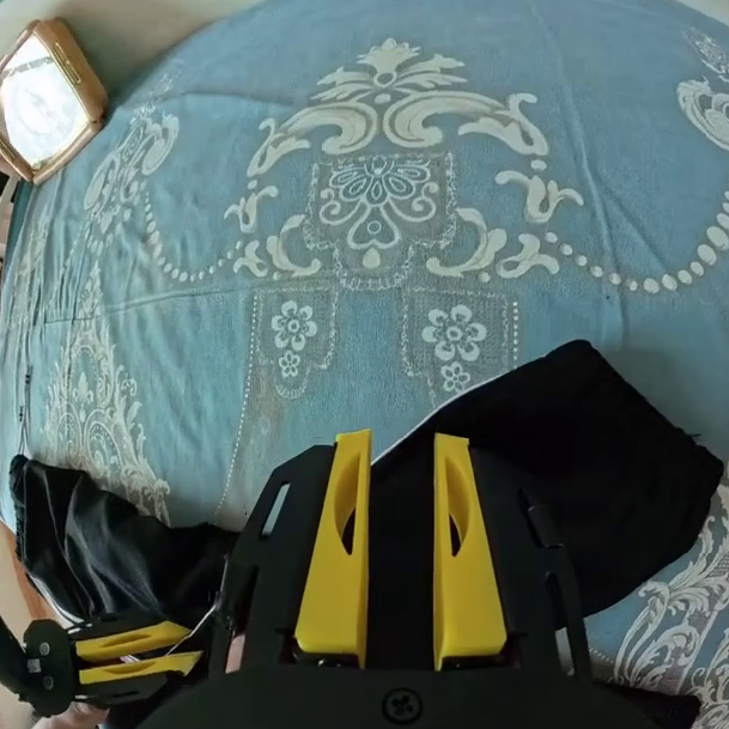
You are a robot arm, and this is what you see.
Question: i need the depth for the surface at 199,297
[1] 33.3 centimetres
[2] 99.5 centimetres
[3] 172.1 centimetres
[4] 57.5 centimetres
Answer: 1

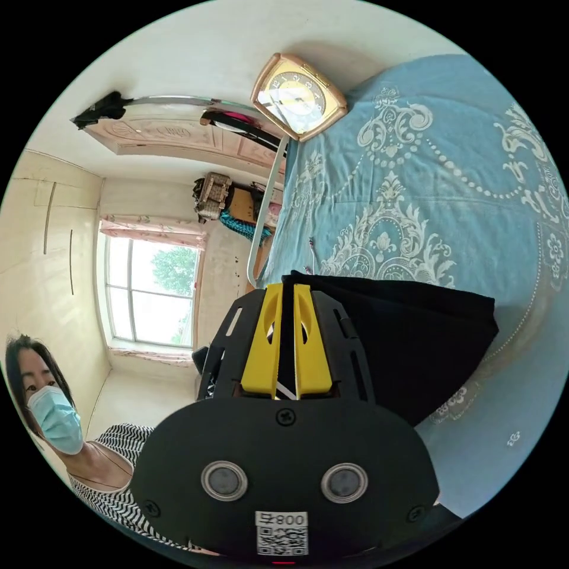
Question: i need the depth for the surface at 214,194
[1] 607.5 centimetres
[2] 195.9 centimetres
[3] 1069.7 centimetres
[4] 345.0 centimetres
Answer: 2

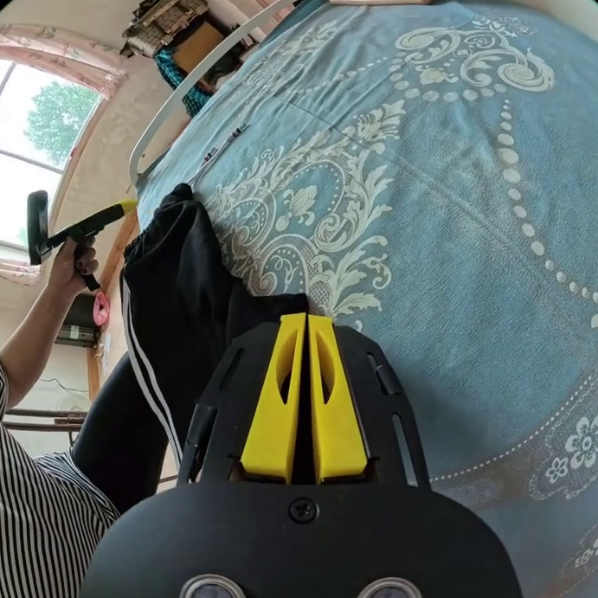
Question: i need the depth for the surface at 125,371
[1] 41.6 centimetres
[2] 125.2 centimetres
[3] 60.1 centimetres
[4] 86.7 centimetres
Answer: 1

